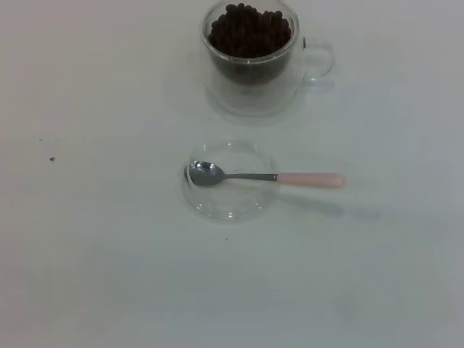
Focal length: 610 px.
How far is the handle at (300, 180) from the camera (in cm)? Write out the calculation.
True size ~ 6.1 cm
Edges: (277, 180), (344, 180)
Apparent size = 344 - 277 = 67 px
Distance from the camera = focal length * true size / apparent size = 610 * 6.1 / 67 = 55.5 cm
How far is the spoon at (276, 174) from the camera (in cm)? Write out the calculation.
True size ~ 13.8 cm
Edges: (188, 173), (340, 175)
Apparent size = sqrt((340 - 188)**2 + (175 - 173)**2) = 152 px
Distance from the camera = focal length * true size / apparent size = 610 * 13.8 / 152 = 55.4 cm
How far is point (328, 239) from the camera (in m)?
0.53
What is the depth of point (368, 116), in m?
0.59
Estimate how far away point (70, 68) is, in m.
0.62
